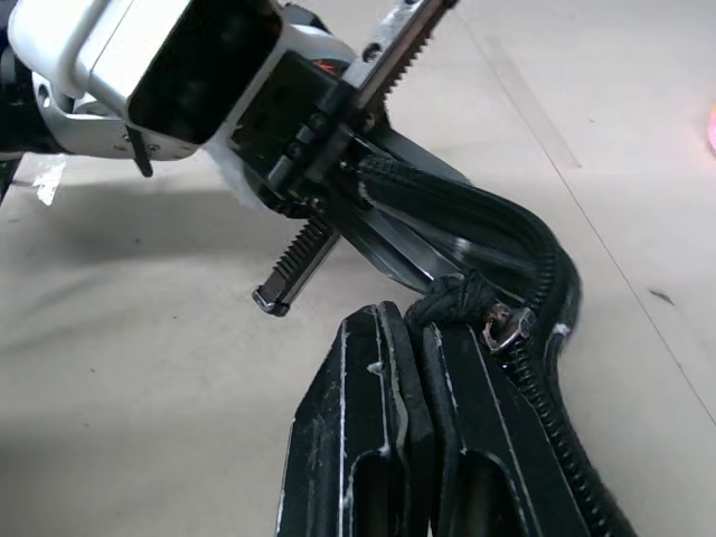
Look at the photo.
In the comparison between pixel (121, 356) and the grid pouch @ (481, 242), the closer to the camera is the grid pouch @ (481, 242).
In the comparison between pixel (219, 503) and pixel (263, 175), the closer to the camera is pixel (263, 175).
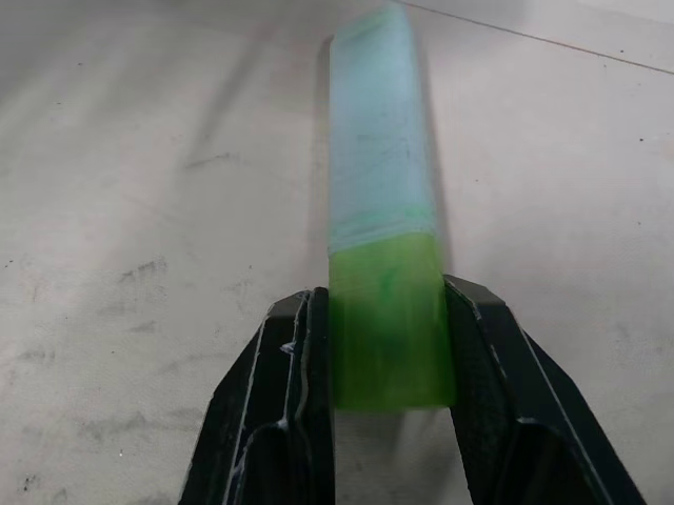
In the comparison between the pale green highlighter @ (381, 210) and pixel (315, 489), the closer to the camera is pixel (315, 489).
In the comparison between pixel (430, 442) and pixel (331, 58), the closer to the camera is pixel (430, 442).
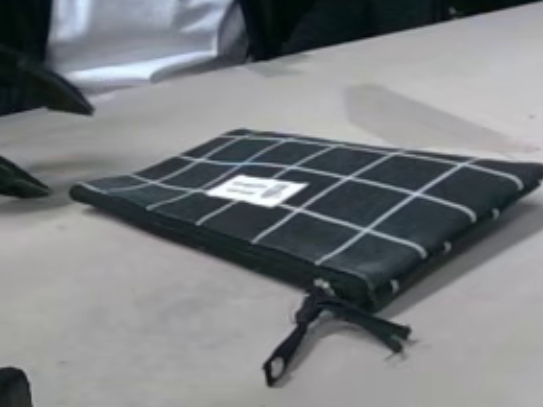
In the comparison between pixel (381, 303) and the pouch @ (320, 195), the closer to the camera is pixel (381, 303).
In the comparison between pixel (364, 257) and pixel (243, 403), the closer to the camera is pixel (243, 403).
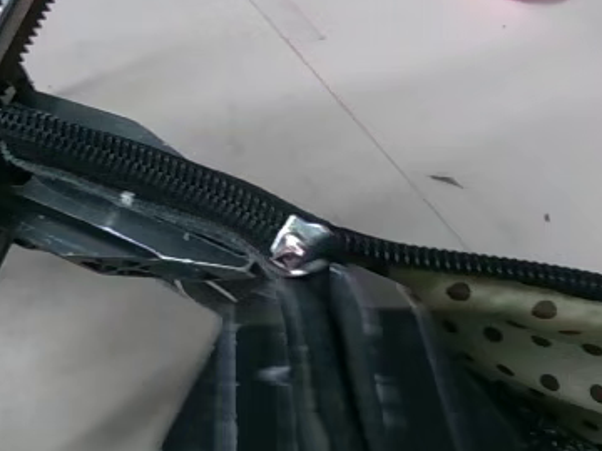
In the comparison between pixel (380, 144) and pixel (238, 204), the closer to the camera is pixel (238, 204).
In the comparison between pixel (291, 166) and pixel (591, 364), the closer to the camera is pixel (591, 364).
